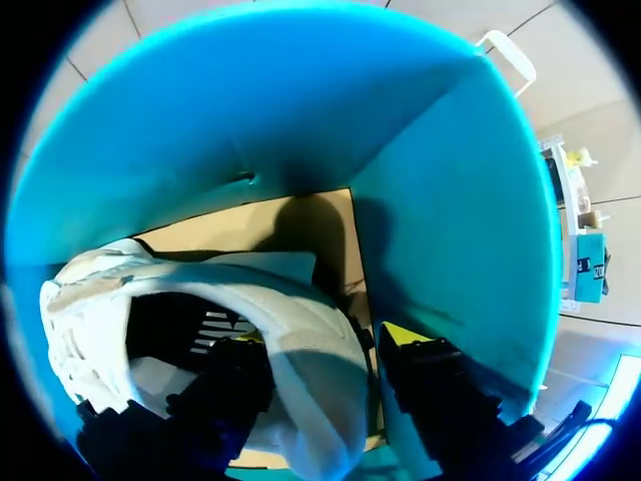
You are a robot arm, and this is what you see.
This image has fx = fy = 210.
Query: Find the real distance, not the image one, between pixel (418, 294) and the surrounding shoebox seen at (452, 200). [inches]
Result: 1.9 inches
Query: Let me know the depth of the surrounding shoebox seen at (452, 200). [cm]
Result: 6.1 centimetres
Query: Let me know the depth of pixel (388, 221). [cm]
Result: 10.9 centimetres
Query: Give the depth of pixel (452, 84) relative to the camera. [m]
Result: 0.042 metres
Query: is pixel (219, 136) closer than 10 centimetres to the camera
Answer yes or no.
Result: yes
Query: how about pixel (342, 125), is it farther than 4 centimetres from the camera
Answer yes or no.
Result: yes
